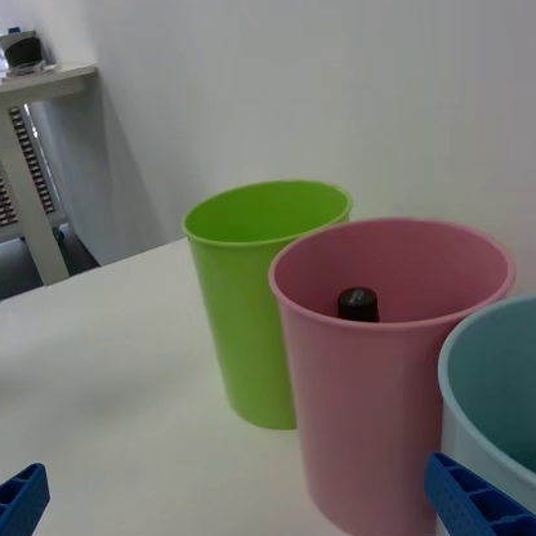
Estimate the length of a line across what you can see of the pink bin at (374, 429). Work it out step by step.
Actual size: about 26.7 cm
Edges: (318, 508), (408, 219)
Size in the image = sqrt((408 - 318)^2 + (508 - 219)^2) = 303 px
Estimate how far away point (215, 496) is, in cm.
50.6
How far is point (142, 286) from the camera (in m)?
0.944
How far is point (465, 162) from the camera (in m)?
0.477
